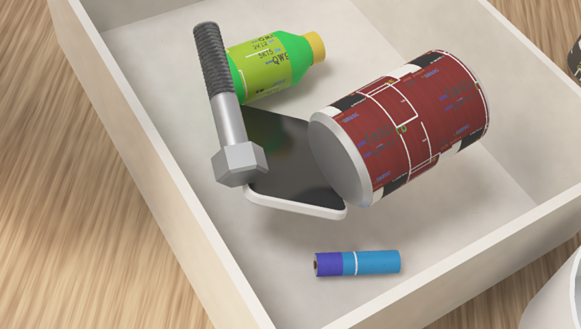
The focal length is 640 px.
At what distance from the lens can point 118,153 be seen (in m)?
0.54

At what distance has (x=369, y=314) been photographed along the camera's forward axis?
1.163 ft

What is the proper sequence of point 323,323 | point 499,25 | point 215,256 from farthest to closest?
point 499,25 > point 323,323 > point 215,256

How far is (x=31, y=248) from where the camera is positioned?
1.596ft

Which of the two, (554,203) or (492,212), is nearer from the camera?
(554,203)

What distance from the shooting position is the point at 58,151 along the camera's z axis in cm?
54.0

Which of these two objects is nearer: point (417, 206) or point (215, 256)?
point (215, 256)

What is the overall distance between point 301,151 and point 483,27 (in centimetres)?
18.3

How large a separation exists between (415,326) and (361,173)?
0.13 meters

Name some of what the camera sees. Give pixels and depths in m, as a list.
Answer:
- phone [288, 167]: 0.476 m
- bolt [233, 141]: 0.422 m
- bottle [272, 62]: 0.552 m
- can [399, 127]: 0.412 m

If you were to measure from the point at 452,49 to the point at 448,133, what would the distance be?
17.1 cm

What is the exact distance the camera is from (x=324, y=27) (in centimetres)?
65.6

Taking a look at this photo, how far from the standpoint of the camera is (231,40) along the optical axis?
2.075 ft

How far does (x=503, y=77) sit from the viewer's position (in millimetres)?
529

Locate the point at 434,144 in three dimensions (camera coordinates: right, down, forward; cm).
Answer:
(9.5, -1.3, 42.4)

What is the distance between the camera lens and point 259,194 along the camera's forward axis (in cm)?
42.6

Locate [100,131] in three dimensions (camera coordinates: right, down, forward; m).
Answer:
(-0.166, -0.029, 0.556)

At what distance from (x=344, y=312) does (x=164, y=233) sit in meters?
0.15
